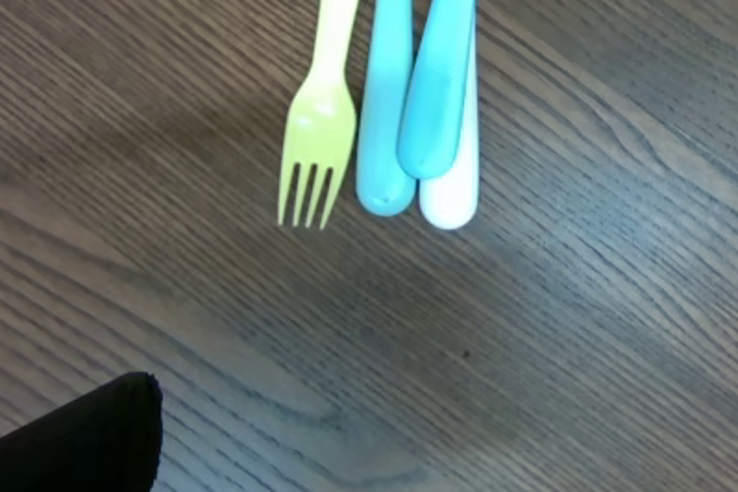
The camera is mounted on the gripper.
Input: Does the end effector need a leftward or rightward shift to align with the yellow fork located at (322, 123)?
Output: left
Input: Is the robot's tool lined up with the spoon located at (450, 191), allowing 2 inches of error?
Output: yep
Input: How far must the end effector move forward until its tips are level with the yellow fork located at (322, 123)?
Output: ~5.5 inches
Input: Determine the axial distance between the fingertips and the spoon located at (450, 191).
Output: ~5.1 inches
